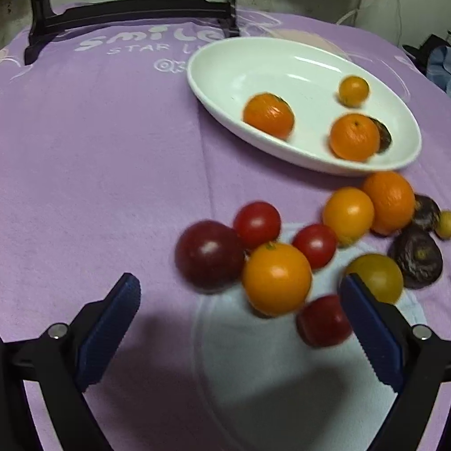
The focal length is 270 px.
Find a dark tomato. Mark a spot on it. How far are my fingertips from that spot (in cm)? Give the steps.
Where the fingertips would meet: pixel (238, 271), depth ≈ 13.1 cm
Dark tomato: pixel (317, 241), depth ≈ 15.4 cm
Ahead = object depth − fingertip depth = 15.4 − 13.1 = 2.3 cm
Right of the fingertips ≈ 4.6 cm
Down from the fingertips ≈ -1.1 cm
Straight-line distance = √(ahead² + right² + down²) = √(2.3² + 4.6² + (-1.1)²) = 5.3 cm
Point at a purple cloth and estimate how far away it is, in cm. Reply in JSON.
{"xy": [64, 173], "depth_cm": 18.0}
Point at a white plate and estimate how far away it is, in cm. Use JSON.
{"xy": [230, 71], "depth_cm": 29.2}
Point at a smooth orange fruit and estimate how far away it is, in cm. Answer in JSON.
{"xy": [391, 193], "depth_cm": 16.8}
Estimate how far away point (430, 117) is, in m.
0.328
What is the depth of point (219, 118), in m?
0.203
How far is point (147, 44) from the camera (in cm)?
32.6
